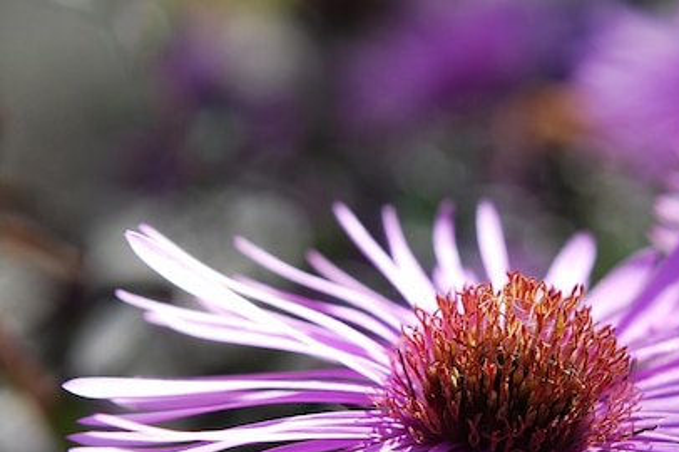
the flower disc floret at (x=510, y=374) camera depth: 3.8 in
